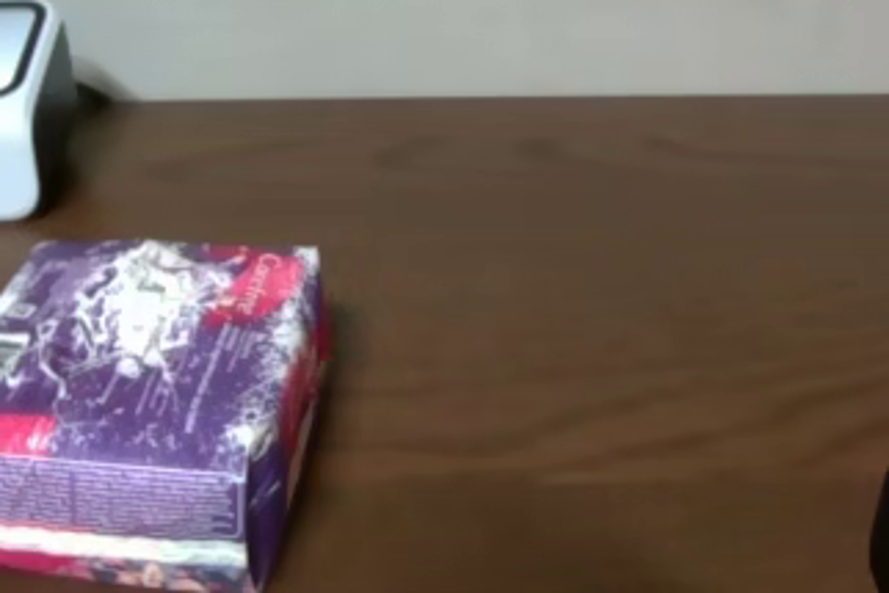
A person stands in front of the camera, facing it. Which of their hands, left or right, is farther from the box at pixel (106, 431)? Left
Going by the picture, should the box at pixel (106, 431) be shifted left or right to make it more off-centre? Left
